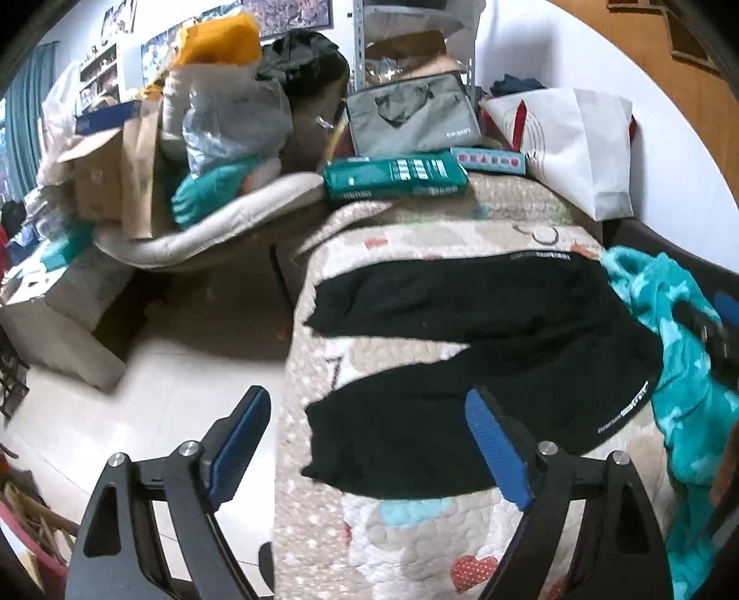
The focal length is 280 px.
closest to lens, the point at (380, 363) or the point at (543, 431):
The point at (543, 431)
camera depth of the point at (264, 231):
55.6 cm
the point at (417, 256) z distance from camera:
50.7 cm
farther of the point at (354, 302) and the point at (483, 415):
The point at (354, 302)
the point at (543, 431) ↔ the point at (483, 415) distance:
25.3 cm
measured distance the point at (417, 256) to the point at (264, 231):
31.9 cm
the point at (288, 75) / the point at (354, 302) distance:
89.8 cm
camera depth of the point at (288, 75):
71.3 cm
